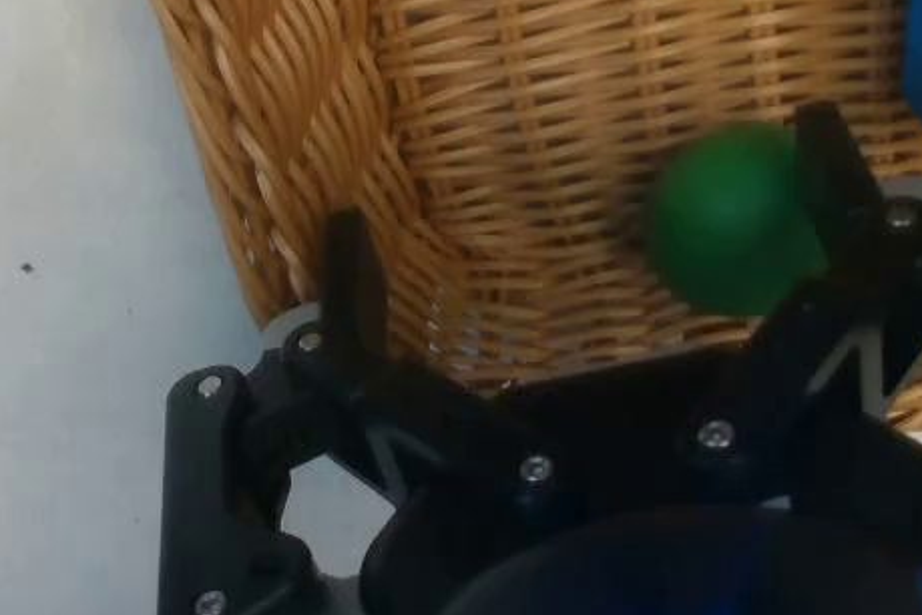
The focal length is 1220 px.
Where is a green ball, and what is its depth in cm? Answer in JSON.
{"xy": [732, 230], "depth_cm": 25.6}
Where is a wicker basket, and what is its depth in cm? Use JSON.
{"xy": [463, 45], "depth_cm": 27.2}
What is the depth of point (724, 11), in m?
0.267
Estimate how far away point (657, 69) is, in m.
0.274
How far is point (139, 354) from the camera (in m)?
0.336
